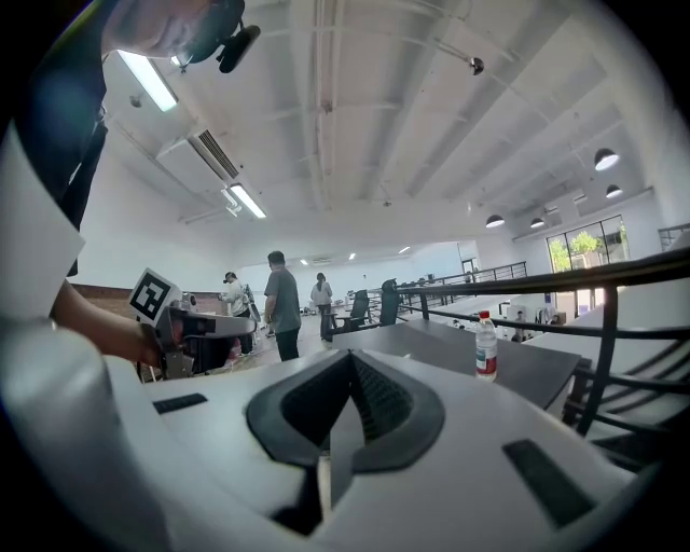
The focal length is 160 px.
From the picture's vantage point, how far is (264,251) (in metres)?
4.085

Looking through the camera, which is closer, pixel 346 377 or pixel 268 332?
pixel 346 377

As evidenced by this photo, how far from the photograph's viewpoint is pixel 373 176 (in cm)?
352.4

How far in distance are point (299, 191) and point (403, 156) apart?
244.2cm

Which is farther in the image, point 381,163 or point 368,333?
point 381,163

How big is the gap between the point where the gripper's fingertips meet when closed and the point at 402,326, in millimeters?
1291

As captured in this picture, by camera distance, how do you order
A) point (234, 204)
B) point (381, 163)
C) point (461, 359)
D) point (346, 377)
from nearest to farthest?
point (346, 377) → point (461, 359) → point (234, 204) → point (381, 163)

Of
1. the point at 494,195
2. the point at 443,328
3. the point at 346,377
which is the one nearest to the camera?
the point at 346,377

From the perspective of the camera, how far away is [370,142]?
2.525 metres

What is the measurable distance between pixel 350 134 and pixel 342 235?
2.488 metres

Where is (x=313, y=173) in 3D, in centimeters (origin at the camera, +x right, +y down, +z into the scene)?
(-71.9, -194.1, 286.5)

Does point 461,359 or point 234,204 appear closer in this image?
point 461,359

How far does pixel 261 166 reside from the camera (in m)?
2.450

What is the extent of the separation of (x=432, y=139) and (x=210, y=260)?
5447 mm

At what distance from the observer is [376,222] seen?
4474 mm

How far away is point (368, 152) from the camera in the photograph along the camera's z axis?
108.69 inches

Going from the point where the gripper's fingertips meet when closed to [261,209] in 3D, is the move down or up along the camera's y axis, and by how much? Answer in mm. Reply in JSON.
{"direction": "up", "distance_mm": 1291}

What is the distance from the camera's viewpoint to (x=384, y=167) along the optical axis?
3079mm

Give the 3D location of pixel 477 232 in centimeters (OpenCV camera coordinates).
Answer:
(445.6, -139.3, 478.3)

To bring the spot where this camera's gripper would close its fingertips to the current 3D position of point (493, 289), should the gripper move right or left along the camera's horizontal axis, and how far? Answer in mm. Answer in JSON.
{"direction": "right", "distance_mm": 779}

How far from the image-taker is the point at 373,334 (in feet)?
3.815

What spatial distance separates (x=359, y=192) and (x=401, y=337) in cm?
402.1

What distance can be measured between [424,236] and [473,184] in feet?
7.087

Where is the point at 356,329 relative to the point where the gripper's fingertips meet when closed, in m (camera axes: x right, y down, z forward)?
(0.100, 0.778, 2.172)

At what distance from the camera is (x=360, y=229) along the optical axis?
14.491 ft

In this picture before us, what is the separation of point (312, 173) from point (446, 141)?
9.428ft

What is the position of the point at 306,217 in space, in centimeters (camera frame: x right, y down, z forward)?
(-118.2, -150.2, 425.2)
